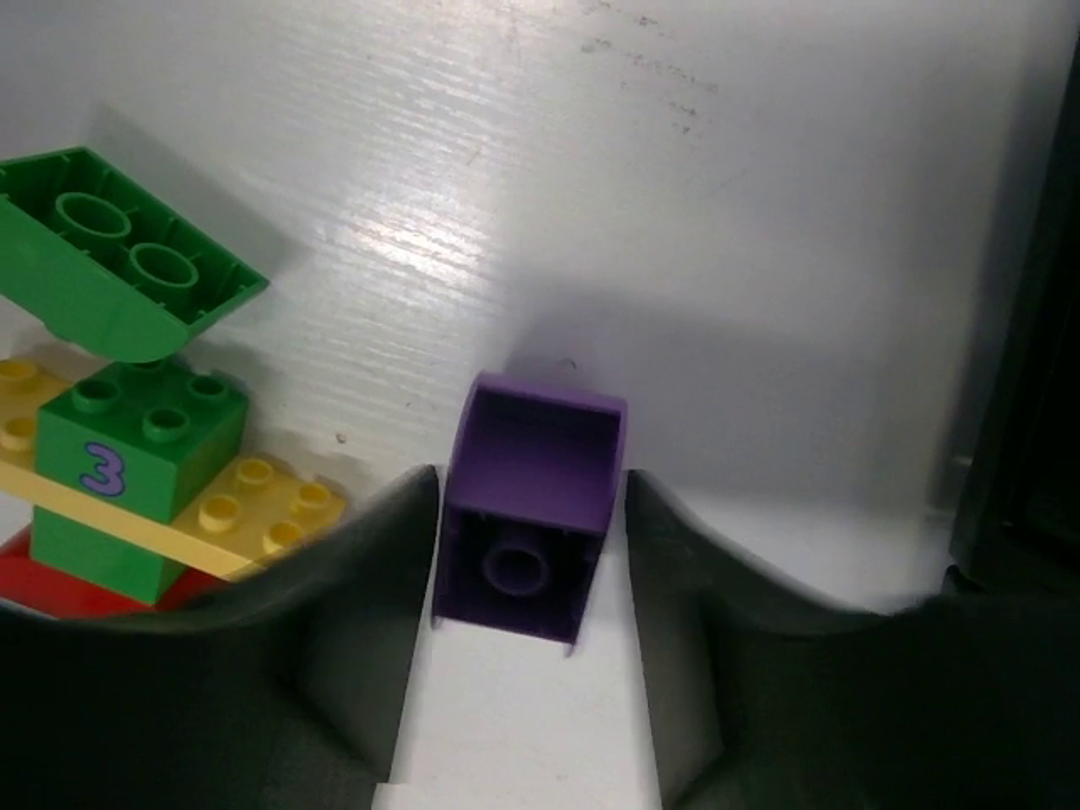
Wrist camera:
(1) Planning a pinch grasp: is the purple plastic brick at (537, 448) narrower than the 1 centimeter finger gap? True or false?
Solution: false
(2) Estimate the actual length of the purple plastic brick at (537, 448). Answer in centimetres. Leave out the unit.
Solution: 5.6
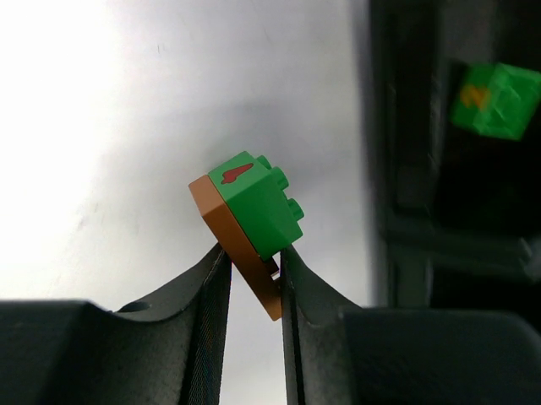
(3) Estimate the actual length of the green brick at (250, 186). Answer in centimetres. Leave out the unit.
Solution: 4.1
